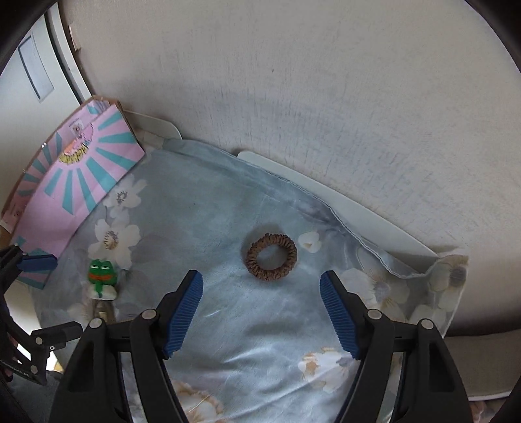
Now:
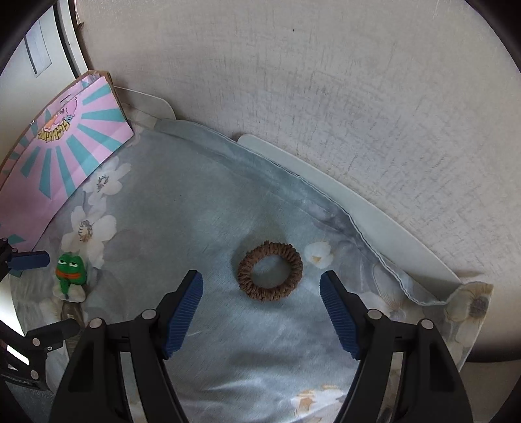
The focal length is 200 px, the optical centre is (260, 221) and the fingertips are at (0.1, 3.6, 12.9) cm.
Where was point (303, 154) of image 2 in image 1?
[291, 162]
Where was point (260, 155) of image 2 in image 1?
[256, 166]
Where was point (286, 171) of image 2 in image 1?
[278, 178]
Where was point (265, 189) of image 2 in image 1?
[263, 193]
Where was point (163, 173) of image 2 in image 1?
[176, 186]
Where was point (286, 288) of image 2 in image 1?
[285, 268]
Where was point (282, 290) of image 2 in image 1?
[282, 270]
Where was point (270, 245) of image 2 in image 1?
[270, 236]
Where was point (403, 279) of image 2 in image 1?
[383, 257]
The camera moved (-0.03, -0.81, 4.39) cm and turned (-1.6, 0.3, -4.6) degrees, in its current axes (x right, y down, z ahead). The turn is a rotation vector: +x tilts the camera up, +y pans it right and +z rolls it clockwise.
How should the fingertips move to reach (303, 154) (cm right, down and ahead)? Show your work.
Same point in image 1: (291, 162)
Lens distortion: small
Without the rotation = (291, 162) rotated by (1.6, -0.3, 4.6) degrees = (295, 159)
Parallax in x = 295 - 303 = -8 px, too small to triangulate
Depth by eye ≈ 15.9 cm
Right of the camera ≈ 3.6 cm
Down from the camera ≈ -5.6 cm
From the fingertips = (right, down, depth) - fingertips = (3.6, -5.6, 15.9) - (0.1, 3.6, 12.9) = (3.5, -9.2, 3.0) cm
Between the fingers? no
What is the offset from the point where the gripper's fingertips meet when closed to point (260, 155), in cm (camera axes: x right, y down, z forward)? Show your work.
Same point in image 1: (256, 166)
Lens distortion: small
Without the rotation = (256, 166) rotated by (1.6, -0.3, 4.6) degrees = (260, 160)
Parallax in y = 160 - 155 = 5 px, too small to triangulate
Depth by eye ≈ 18.0 cm
Right of the camera ≈ 0.0 cm
Down from the camera ≈ -6.2 cm
From the fingertips = (right, down, depth) - fingertips = (0.0, -6.2, 18.0) - (0.1, 3.6, 12.9) = (-0.1, -9.8, 5.1) cm
Between the fingers? no
